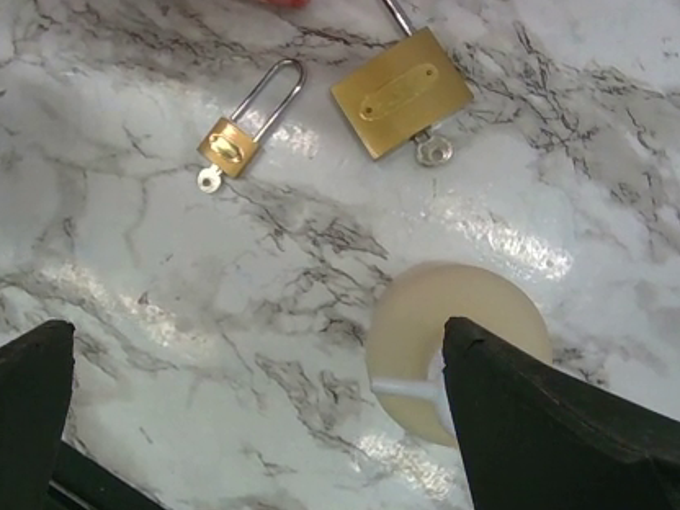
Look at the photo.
How far do you reckon point 0,169 is from point 126,177 (cm)? Use a full sentence.
Answer: The segment joining point 0,169 and point 126,177 has a length of 8.9 centimeters.
Distance between point 528,144 and point 523,20 please
Use cm. Use a full sentence.
Answer: The distance of point 528,144 from point 523,20 is about 7.2 centimeters.
How far does the camera sit from point 126,177 (cm)? Use a full sentence.
Answer: Point 126,177 has a depth from the camera of 39.8 centimeters.
What's the depth to point 528,144 (cm)? Use a full sentence.
Answer: The camera sees point 528,144 at a depth of 38.0 centimeters.
